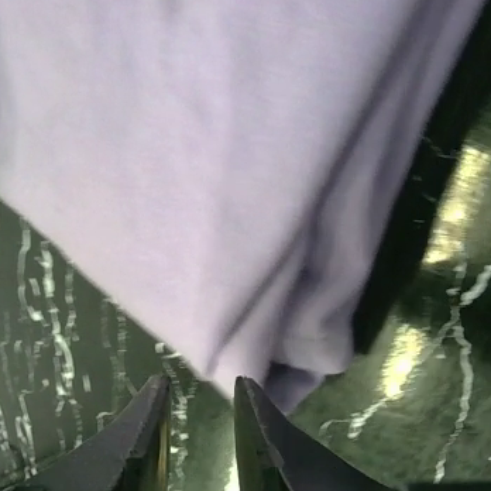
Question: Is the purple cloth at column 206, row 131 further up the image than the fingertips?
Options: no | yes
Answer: yes

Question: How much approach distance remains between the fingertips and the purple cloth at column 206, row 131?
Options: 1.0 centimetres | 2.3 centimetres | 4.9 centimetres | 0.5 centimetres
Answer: 4.9 centimetres

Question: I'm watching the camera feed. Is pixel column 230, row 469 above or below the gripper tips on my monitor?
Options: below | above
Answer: below

